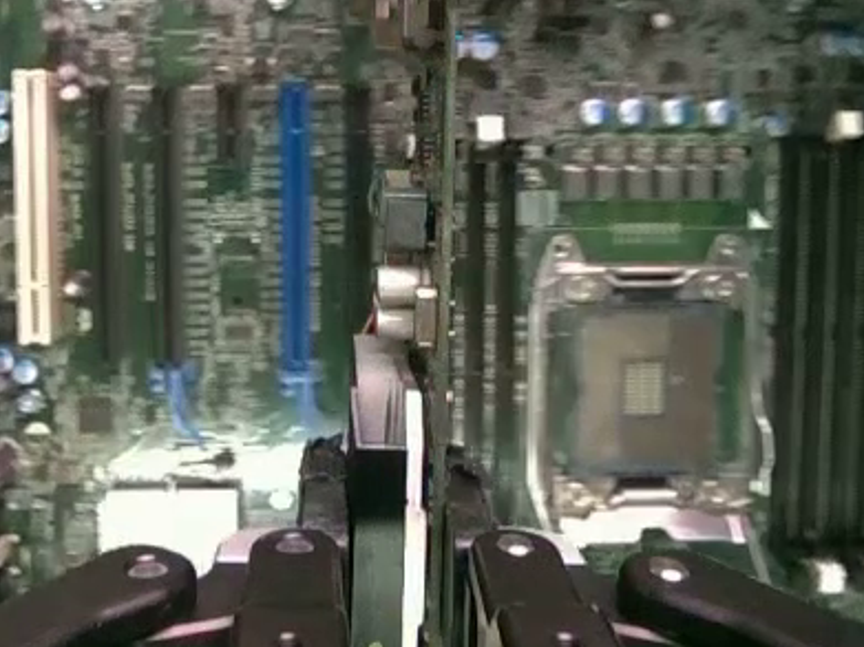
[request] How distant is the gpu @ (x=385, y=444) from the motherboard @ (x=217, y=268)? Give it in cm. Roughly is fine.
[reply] 16
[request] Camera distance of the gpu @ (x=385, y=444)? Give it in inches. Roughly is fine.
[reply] 5
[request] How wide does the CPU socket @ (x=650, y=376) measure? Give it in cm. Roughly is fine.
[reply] 8
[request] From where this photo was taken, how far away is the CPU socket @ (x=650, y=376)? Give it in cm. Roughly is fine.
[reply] 29
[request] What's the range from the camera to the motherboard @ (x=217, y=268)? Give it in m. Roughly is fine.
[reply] 0.28
